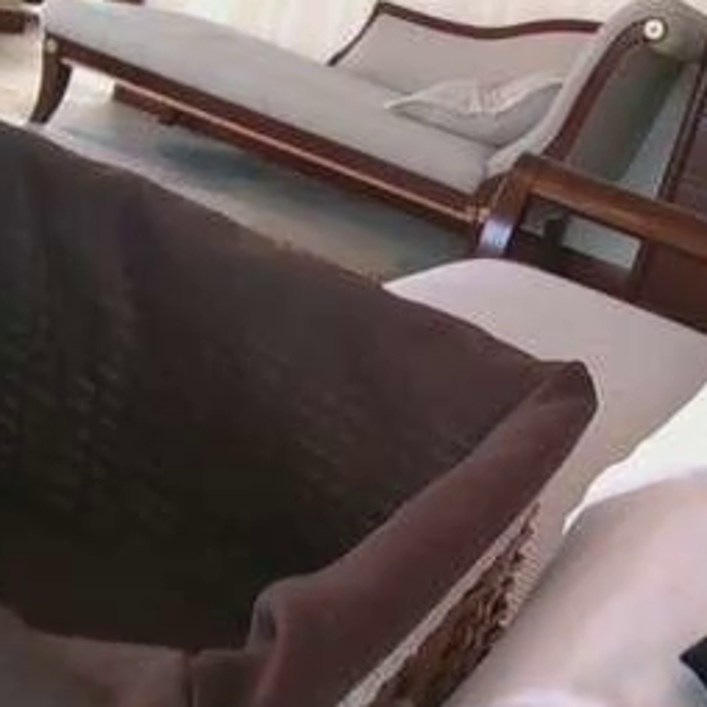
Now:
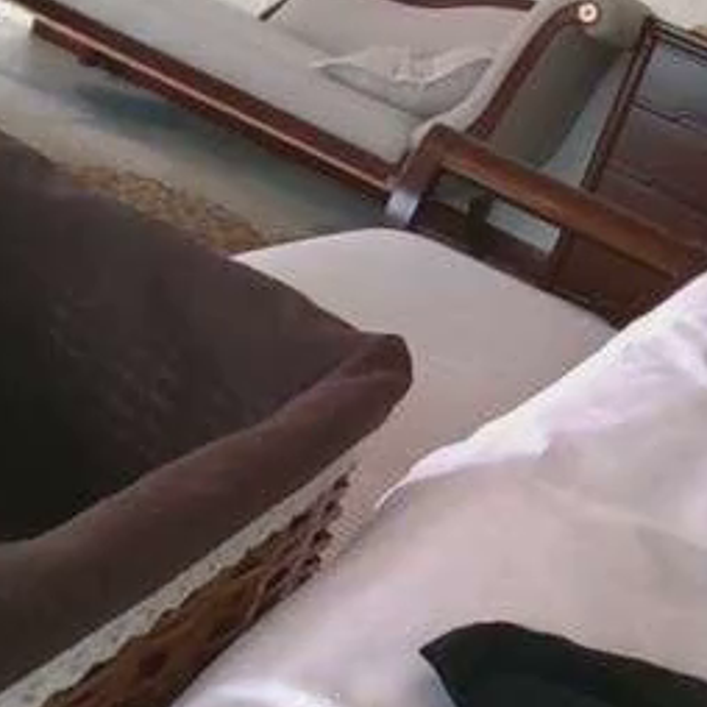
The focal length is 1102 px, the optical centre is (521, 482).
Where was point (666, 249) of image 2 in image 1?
out of view
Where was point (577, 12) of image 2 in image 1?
[643, 30]
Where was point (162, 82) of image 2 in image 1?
[244, 135]
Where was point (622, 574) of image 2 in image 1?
out of view
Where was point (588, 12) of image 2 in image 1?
[654, 29]
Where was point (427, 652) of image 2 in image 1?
[687, 659]
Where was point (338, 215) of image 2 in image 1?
[417, 250]
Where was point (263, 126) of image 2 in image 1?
[342, 169]
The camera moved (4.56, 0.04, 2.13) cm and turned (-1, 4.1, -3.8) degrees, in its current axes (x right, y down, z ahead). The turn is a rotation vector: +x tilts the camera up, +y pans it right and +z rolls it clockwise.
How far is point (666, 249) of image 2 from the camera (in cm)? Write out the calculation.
Same point in image 1: out of view, so can't triangulate
Depth by eye ~ 154.2 cm
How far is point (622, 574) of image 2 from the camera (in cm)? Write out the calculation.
Same point in image 1: out of view, so can't triangulate
Depth by eye ~ 39.4 cm
